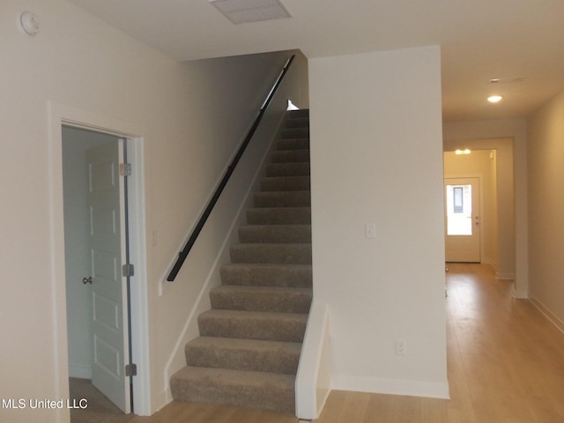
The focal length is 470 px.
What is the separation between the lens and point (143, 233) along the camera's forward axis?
10.6 ft

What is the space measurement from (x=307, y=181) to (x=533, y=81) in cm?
249

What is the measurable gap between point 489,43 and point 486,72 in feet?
2.80

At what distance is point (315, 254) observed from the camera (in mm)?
3666

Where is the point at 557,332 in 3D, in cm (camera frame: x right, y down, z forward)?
(296, 130, 507)

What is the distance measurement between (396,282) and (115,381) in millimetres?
2188

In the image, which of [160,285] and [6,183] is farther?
[160,285]

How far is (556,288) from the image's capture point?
5352 millimetres

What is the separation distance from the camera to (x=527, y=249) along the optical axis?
6.68 metres

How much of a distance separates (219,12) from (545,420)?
3251 millimetres

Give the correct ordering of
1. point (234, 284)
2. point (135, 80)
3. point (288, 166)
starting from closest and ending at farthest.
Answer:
point (135, 80) < point (234, 284) < point (288, 166)

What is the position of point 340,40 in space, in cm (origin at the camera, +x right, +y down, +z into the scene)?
(40, -116, 322)

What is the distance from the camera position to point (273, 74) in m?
6.33

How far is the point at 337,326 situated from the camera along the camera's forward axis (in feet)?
11.9

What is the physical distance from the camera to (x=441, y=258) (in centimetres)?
341

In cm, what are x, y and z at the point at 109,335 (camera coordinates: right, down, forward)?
(-128, 92, 351)

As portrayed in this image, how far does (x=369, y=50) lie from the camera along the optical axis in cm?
346

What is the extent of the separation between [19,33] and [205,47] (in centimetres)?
135

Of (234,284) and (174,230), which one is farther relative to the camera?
(234,284)

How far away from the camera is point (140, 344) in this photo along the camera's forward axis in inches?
129

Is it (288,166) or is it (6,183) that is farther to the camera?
(288,166)

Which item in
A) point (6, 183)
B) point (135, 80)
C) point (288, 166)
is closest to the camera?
point (6, 183)

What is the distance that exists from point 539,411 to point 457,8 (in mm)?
2659
